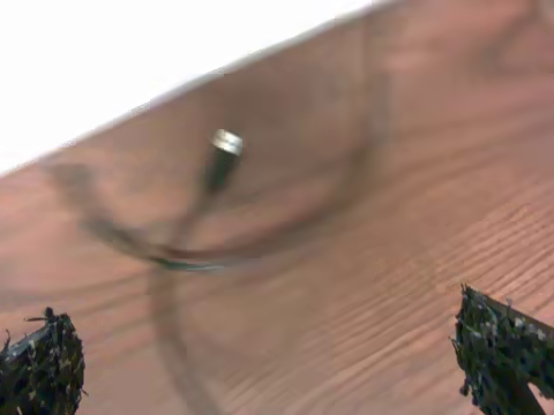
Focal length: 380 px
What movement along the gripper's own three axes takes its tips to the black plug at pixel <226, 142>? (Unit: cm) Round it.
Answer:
That's 2 cm to the left, 1 cm up and 16 cm forward.
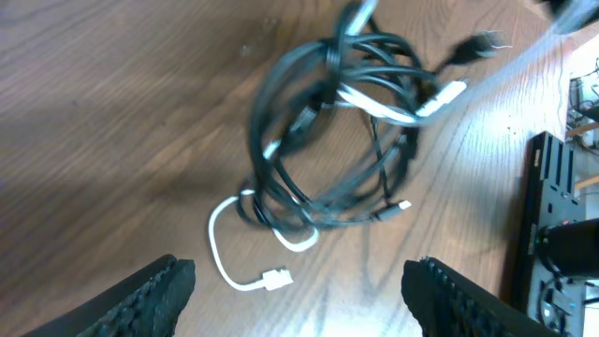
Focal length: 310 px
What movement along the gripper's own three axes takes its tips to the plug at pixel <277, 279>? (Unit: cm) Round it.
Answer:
That's 2 cm to the left, 15 cm down and 14 cm forward.
